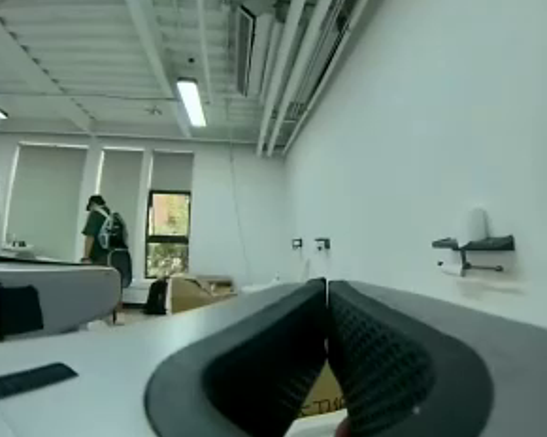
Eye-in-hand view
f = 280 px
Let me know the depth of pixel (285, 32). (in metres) Depth: 1.91 m.
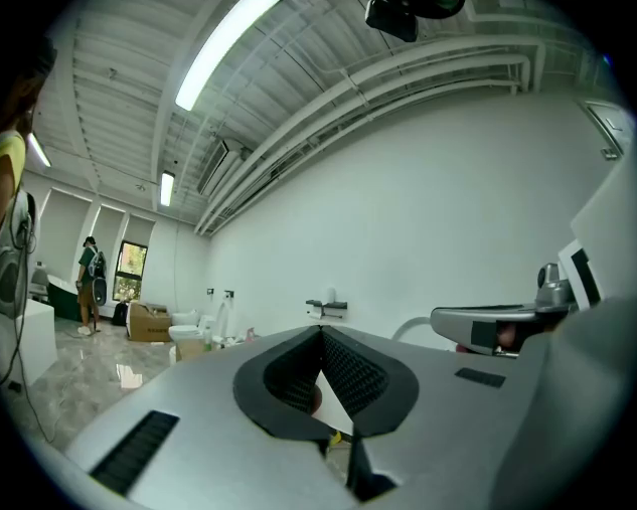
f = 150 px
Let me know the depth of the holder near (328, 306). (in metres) Depth: 1.07 m.
